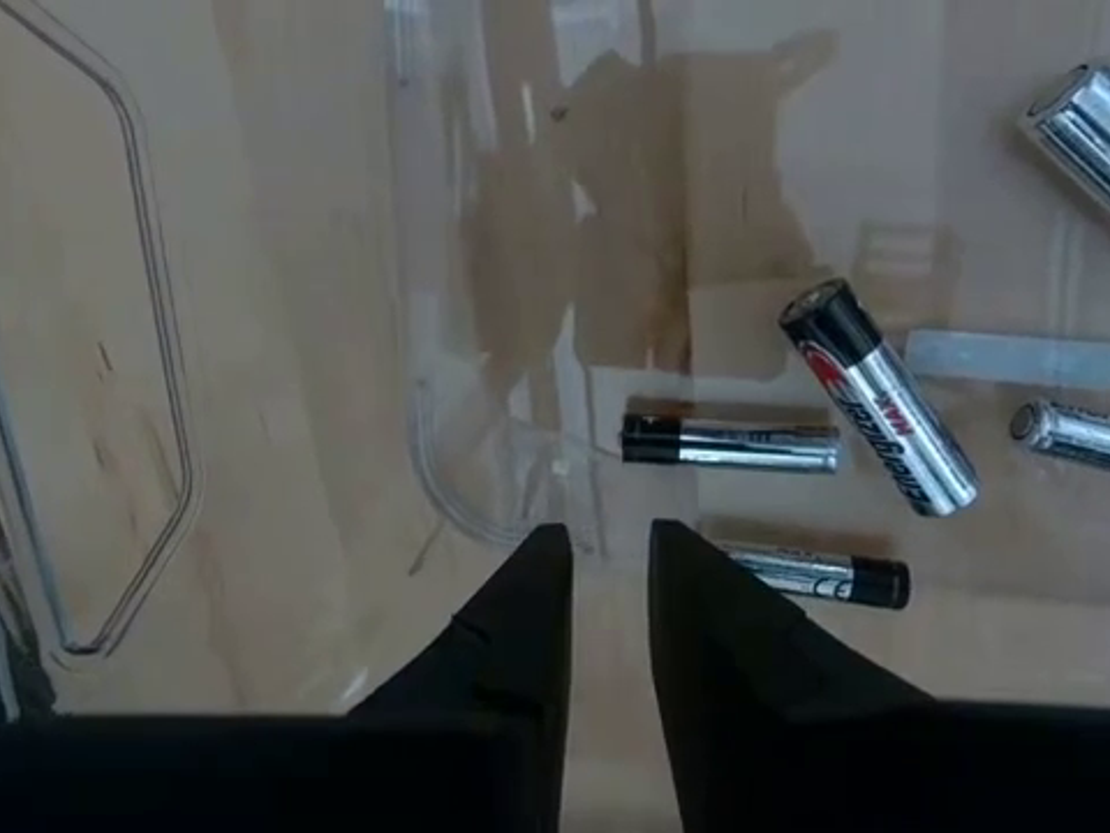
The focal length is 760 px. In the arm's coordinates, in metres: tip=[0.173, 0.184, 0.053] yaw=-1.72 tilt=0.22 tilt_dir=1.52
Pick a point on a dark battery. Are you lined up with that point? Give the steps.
Dark battery: pixel (664, 440)
Going straight down, the gripper lands at: (626, 425)
Offset right in the image ≈ 0.007 m
Offset up in the image ≈ -0.002 m
Image right, in the arm's axes = (cos(yaw), sin(yaw)) = (cos(-1.72), sin(-1.72)) = (-0.149, -0.989)
Image up, in the arm's axes = (-sin(yaw), cos(yaw)) = (0.989, -0.149)
Move = offset right * image right + offset up * image up = 0.007 * (-0.149, -0.989) + (-0.002) * (0.989, -0.149) = (-0.003, -0.007) m
Goal = tip + move = (0.173, 0.184) + (-0.003, -0.007) = (0.170, 0.177) m
Length of the move = sqrt((-0.003)^2 + (-0.007)^2) = 0.008 m
Lined up (within 0.02 m)? 0.008 < 0.02, so yes
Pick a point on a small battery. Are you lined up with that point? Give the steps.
Small battery: pixel (1097, 126)
Going straight down, the gripper lands at: (626, 425)
Offset right in the image ≈ 0.070 m
Offset up in the image ≈ 0.057 m
Image right, in the arm's axes = (cos(yaw), sin(yaw)) = (cos(-1.72), sin(-1.72)) = (-0.149, -0.989)
Image up, in the arm's axes = (-sin(yaw), cos(yaw)) = (0.989, -0.149)
Move = offset right * image right + offset up * image up = 0.070 * (-0.149, -0.989) + 0.057 * (0.989, -0.149) = (0.046, -0.078) m
Goal = tip + move = (0.173, 0.184) + (0.046, -0.078) = (0.219, 0.106) m
Length of the move = sqrt(0.046^2 + (-0.078)^2) = 0.091 m
Lined up (within 0.02 m)? 0.091 >= 0.02, so no
